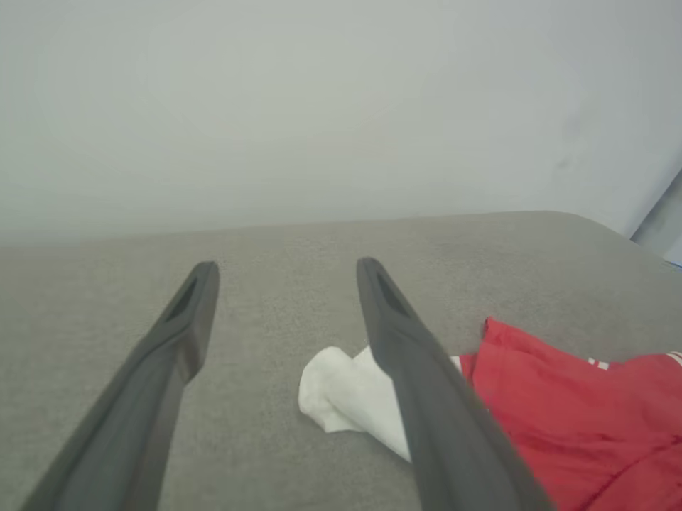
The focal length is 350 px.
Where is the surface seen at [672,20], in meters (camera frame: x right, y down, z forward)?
(0.658, -0.464, 0.693)

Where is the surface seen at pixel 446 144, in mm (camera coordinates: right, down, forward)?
(189, -202, 647)

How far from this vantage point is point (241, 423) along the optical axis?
0.216 m

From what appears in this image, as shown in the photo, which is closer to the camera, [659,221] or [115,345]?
[115,345]

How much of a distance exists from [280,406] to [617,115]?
3.089 ft

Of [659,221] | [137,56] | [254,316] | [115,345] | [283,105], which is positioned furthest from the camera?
[659,221]

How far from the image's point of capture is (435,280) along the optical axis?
1.228 ft

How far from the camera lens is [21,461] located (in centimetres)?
17.2

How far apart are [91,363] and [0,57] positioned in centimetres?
38.1

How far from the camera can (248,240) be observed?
15.63 inches

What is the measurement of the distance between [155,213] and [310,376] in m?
0.407

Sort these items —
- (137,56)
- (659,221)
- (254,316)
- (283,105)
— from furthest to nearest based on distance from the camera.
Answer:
(659,221) → (283,105) → (137,56) → (254,316)

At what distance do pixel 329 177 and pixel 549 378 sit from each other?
0.426 metres

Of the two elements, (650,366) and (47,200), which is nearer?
(650,366)

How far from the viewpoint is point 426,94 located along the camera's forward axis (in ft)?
1.883

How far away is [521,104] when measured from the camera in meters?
0.664

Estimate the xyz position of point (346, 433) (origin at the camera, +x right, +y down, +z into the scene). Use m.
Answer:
(0.003, 0.114, 0.226)

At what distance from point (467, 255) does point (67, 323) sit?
1.334 feet

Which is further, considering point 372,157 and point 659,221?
point 659,221

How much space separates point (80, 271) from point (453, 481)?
357mm

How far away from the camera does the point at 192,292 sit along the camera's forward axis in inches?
3.40

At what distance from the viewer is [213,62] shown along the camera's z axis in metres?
0.426

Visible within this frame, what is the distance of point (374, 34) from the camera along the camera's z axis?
486 mm
